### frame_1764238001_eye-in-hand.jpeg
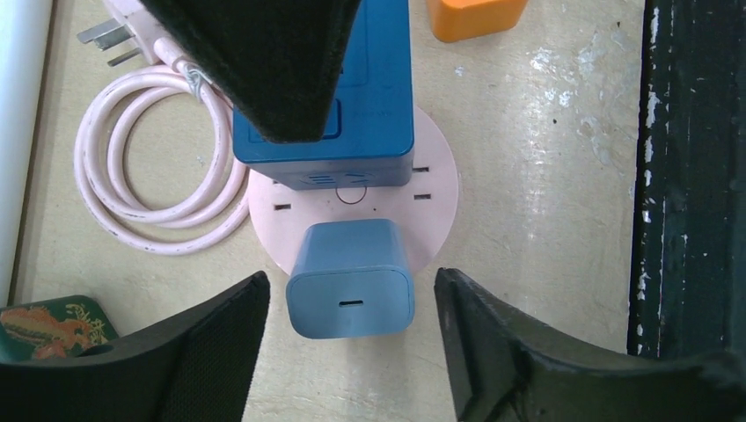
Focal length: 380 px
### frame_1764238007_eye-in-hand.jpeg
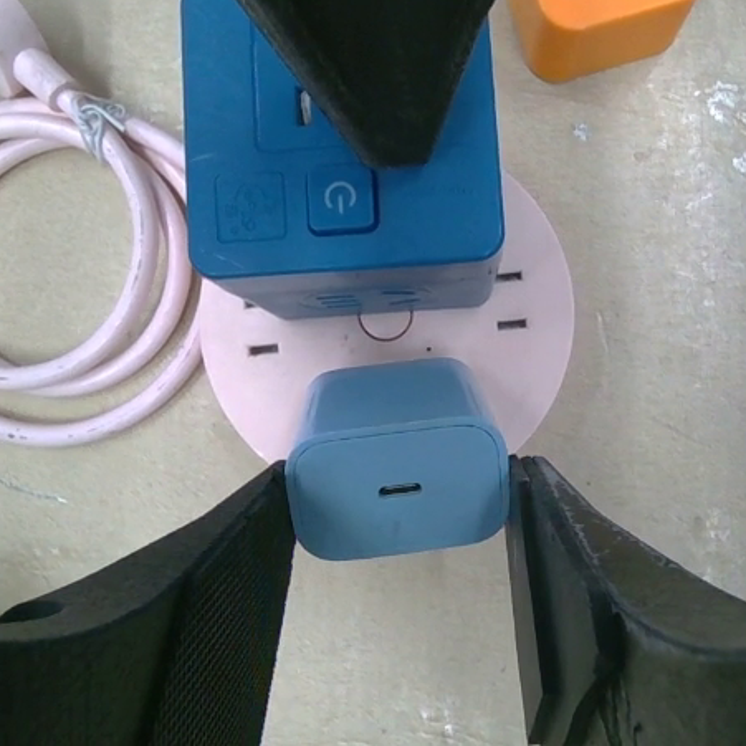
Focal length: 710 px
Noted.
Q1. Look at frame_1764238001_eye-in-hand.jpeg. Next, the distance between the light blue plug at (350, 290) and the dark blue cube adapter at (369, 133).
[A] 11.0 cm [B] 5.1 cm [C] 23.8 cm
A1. B

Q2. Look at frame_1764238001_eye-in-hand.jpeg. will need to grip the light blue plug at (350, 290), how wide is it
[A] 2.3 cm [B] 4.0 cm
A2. B

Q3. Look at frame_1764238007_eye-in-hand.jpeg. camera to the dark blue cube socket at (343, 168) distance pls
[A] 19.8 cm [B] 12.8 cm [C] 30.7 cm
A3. B

